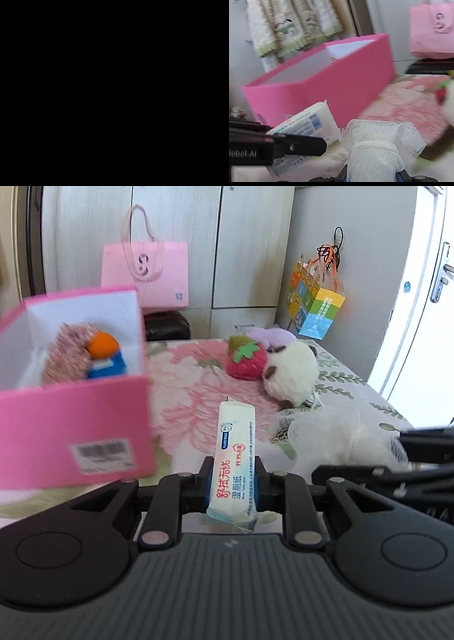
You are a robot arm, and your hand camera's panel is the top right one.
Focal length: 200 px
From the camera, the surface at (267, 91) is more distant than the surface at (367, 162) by 8 inches.
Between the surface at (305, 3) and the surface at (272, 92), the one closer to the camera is the surface at (272, 92).
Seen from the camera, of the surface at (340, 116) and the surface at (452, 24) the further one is the surface at (452, 24).
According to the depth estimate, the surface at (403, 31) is 41 inches from the camera.
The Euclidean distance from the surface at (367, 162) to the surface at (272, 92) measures 9 inches.
